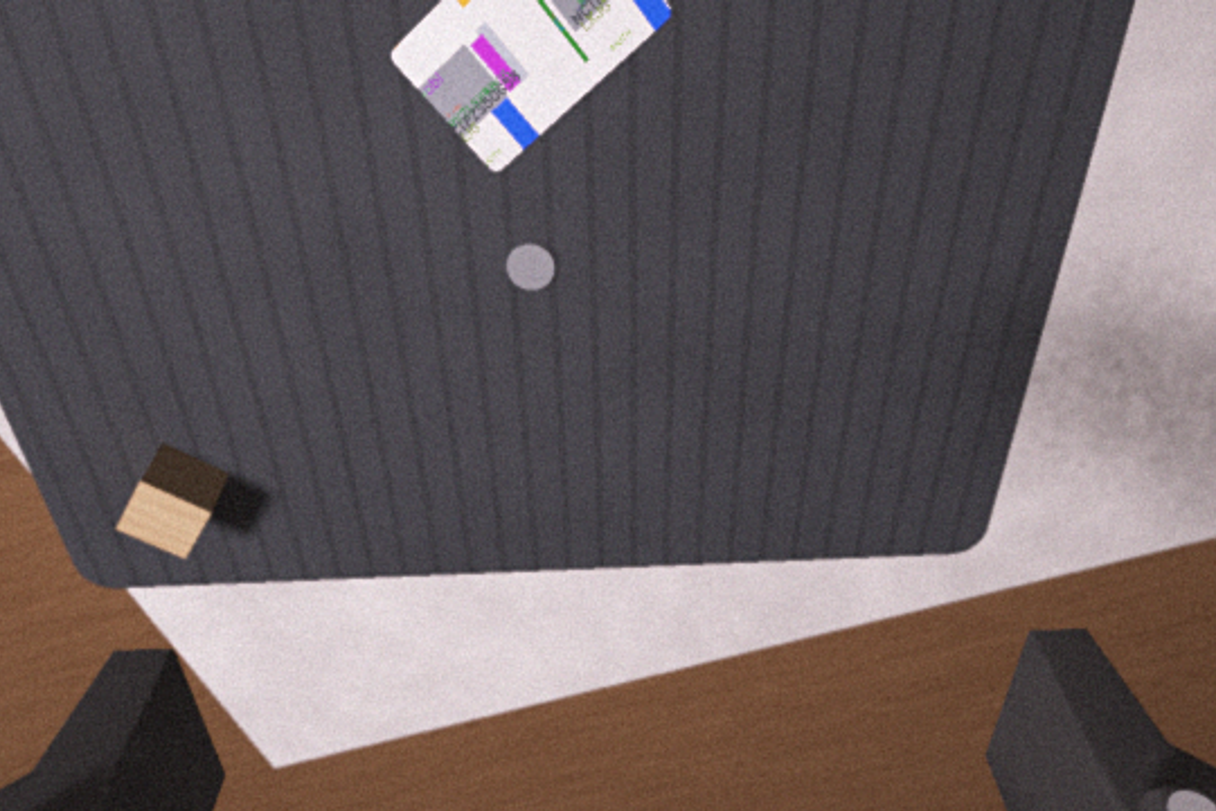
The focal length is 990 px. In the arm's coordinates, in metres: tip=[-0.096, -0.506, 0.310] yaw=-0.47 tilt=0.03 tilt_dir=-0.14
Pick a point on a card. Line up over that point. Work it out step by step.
Card: pixel (519, 61)
Where the gripper would land: (573, 79)
Gap right in the image ≈ -0.019 m
Gap up in the image ≈ 0.006 m
Image right, in the arm's axes = (cos(yaw), sin(yaw)) = (cos(-0.47), sin(-0.47)) = (0.892, -0.453)
Image up, in the arm's axes = (-sin(yaw), cos(yaw)) = (0.453, 0.892)
Move = gap right × image right + gap up × image up = -0.019 × (0.892, -0.453) + 0.006 × (0.453, 0.892) = (-0.014, 0.014) m
New position = tip + move = (-0.096, -0.506) + (-0.014, 0.014) = (-0.110, -0.492) m
Length of the move = √((-0.014)² + 0.014²) = 0.01980 m
Already lined up (within 0.02 m)? 0.01980 < 0.02, so yes
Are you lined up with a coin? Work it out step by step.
Coin: pixel (530, 266)
Where the gripper would land: (573, 79)
Gap right in the image ≈ -0.019 m
Gap up in the image ≈ -0.070 m
Image right, in the arm's axes = (cos(yaw), sin(yaw)) = (cos(-0.47), sin(-0.47)) = (0.892, -0.453)
Image up, in the arm's axes = (-sin(yaw), cos(yaw)) = (0.453, 0.892)
Move = gap right × image right + gap up × image up = -0.019 × (0.892, -0.453) + (-0.070) × (0.453, 0.892) = (-0.049, -0.054) m
New position = tip + move = (-0.096, -0.506) + (-0.049, -0.054) = (-0.145, -0.560) m
Length of the move = √((-0.049)² + (-0.054)²) = 0.073 m
Lined up (within 0.02 m)? 0.073 ≥ 0.02, so no
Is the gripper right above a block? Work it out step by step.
Block: pixel (172, 501)
Where the gripper would land: (573, 79)
Gap right in the image ≈ -0.177 m
Gap up in the image ≈ -0.160 m
Image right, in the arm's axes = (cos(yaw), sin(yaw)) = (cos(-0.47), sin(-0.47)) = (0.892, -0.453)
Image up, in the arm's axes = (-sin(yaw), cos(yaw)) = (0.453, 0.892)
Move = gap right × image right + gap up × image up = -0.177 × (0.892, -0.453) + (-0.160) × (0.453, 0.892) = (-0.230, -0.063) m
New position = tip + move = (-0.096, -0.506) + (-0.230, -0.063) = (-0.326, -0.569) m
Length of the move = √((-0.230)² + (-0.063)²) = 0.238 m
Lined up (within 0.02 m)? 0.238 ≥ 0.02, so no
